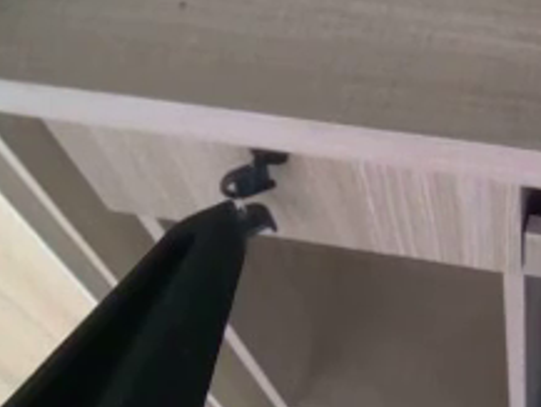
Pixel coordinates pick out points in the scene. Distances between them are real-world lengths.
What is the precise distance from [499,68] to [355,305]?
62.1 centimetres

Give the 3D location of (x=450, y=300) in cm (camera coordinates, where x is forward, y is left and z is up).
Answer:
(96.6, -21.6, -11.7)

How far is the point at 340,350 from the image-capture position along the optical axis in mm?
968

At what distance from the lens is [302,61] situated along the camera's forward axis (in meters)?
0.44

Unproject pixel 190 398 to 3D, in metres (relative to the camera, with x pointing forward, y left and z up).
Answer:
(0.112, 0.010, -0.026)

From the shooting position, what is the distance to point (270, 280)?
82.8cm

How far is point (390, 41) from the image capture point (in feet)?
1.42

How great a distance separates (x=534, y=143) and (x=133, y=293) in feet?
1.00

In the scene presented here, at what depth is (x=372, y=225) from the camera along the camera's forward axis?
1.645ft

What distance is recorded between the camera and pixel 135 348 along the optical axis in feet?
0.34

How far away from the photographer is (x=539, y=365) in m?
0.82

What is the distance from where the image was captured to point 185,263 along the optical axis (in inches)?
4.62

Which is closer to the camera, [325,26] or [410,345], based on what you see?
[325,26]

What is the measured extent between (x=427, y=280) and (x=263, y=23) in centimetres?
59.9

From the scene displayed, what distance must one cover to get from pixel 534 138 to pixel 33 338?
0.53 metres

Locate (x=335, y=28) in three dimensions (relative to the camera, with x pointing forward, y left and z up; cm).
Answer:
(44.7, -3.6, 9.3)

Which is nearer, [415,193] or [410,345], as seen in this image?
[415,193]

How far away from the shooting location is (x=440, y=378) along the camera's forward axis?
917 millimetres

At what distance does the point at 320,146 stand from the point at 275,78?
4.1 cm
